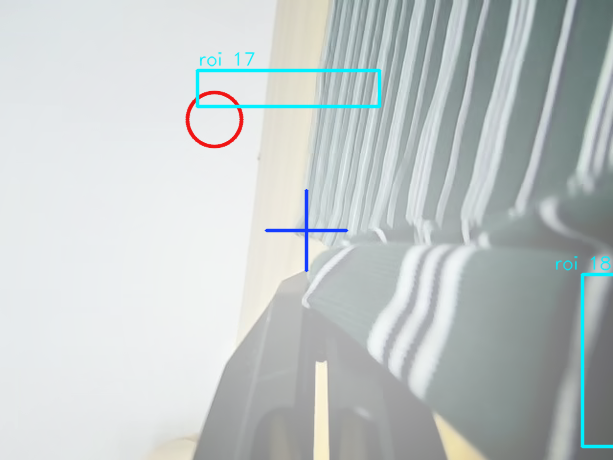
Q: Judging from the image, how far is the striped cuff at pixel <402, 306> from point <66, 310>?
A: I'd say 81.0 centimeters.
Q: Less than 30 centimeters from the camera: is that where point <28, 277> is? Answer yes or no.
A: no
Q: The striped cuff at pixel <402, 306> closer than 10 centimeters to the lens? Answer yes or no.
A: yes
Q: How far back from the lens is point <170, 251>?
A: Its depth is about 68.0 centimeters.
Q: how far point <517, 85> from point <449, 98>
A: Roughly 3.8 centimeters.
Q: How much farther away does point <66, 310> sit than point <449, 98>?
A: Roughly 48.3 centimeters.
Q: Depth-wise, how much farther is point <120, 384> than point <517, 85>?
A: About 60.5 centimeters further away.
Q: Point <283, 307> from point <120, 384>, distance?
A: It comes to 86.7 centimeters.
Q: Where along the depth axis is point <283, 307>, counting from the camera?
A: 7.3 centimeters from the camera.
